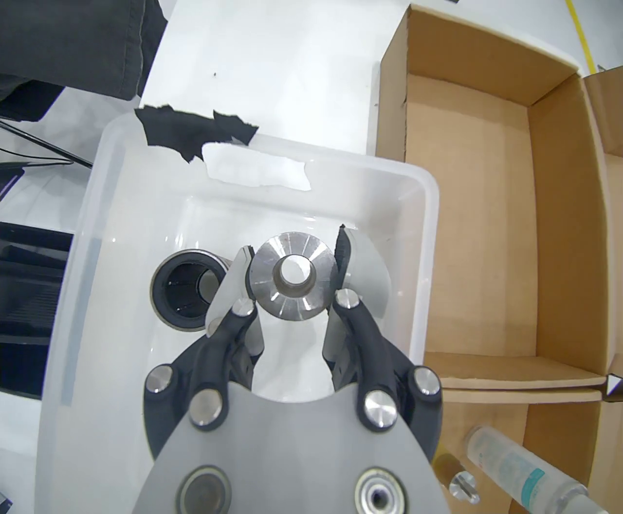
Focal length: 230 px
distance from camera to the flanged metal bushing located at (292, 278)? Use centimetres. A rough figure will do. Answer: 11 cm
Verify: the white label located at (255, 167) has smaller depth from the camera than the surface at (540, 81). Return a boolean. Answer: true
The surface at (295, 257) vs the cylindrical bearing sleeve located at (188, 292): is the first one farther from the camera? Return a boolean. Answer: false
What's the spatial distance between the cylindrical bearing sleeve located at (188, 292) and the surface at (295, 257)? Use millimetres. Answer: 109 mm
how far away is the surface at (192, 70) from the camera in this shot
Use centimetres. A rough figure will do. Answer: 24 cm
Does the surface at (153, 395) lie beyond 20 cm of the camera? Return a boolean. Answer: false
